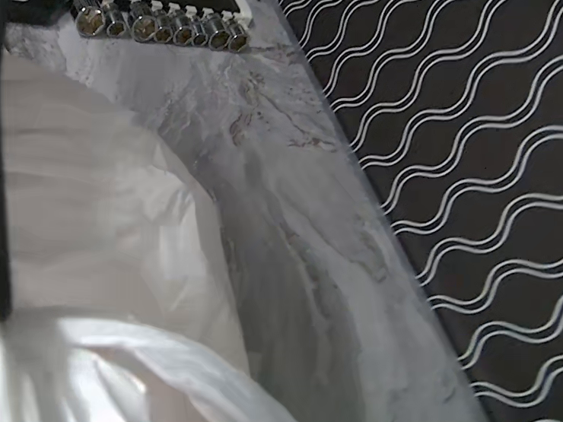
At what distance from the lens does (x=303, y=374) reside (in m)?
0.431

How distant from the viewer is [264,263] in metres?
0.464

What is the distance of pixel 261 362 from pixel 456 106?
0.330 m

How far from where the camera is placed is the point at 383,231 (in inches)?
23.09

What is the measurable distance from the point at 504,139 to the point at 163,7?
14.21 inches

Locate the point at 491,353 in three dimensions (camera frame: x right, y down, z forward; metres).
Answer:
(0.188, 0.125, 0.568)

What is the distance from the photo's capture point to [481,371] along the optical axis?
574 millimetres

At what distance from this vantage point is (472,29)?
1.876 ft

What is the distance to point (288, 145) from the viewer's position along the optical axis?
22.44 inches

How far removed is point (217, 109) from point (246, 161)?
0.206 ft

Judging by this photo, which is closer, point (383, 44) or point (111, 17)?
point (111, 17)

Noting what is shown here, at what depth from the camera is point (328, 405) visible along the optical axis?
432mm

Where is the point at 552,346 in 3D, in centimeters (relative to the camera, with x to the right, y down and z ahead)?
(22.3, 10.8, 53.1)

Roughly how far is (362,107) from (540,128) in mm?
191

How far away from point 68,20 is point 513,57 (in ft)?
1.399

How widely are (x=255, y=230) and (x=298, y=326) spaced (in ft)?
0.282

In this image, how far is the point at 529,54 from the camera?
0.536 meters

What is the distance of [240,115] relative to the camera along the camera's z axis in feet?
1.801

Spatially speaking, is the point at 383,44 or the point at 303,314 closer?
the point at 303,314

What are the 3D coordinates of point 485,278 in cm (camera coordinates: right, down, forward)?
(18.5, 5.9, 57.0)
